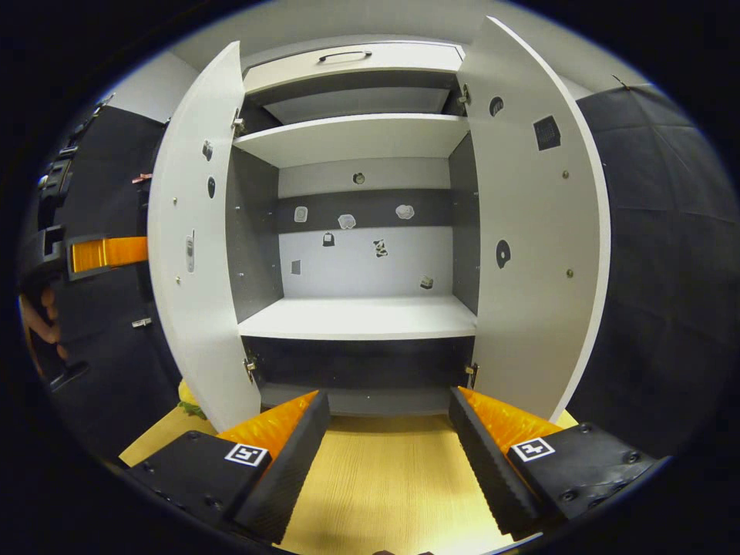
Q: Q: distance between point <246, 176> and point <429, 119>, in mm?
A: around 448 millimetres
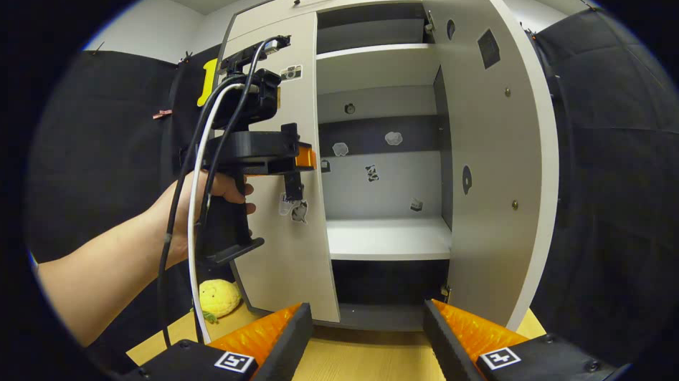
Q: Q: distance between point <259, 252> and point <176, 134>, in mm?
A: around 990 millimetres
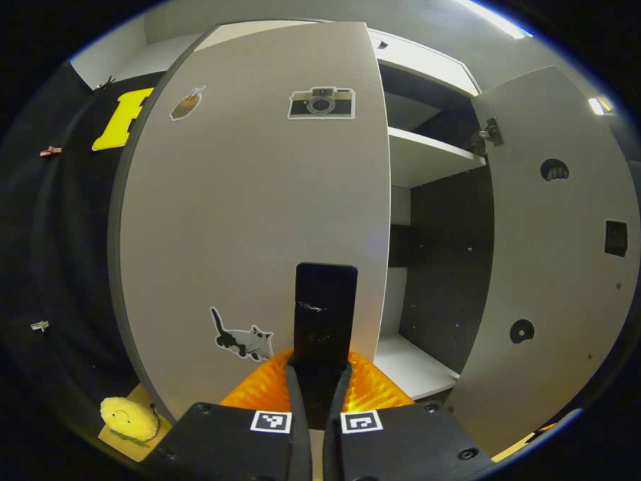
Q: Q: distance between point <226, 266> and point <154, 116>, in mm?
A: around 159 millimetres
